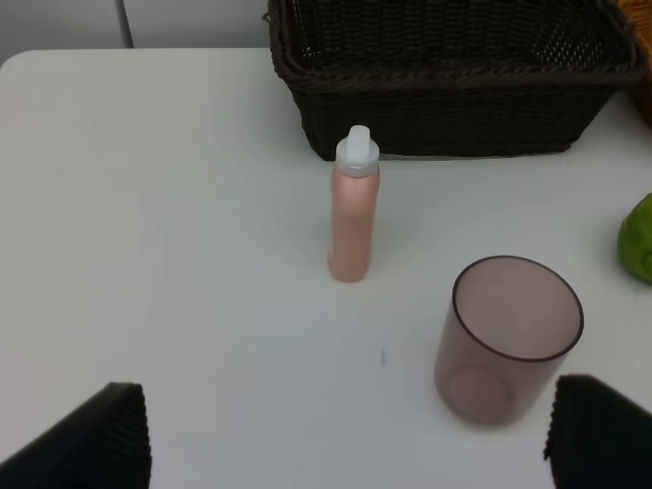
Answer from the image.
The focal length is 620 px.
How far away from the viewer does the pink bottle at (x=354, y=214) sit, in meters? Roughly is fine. 0.41 meters from the camera.
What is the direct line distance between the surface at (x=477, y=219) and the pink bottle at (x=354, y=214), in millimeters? Estimated: 148 millimeters.
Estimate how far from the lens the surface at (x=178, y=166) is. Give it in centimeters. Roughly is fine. Somewhere near 54 centimeters.
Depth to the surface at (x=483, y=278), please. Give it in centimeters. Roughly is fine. About 37 centimeters from the camera.
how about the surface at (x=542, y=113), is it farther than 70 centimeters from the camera no
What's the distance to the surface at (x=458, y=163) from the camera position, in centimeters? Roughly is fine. Looks like 56 centimeters.
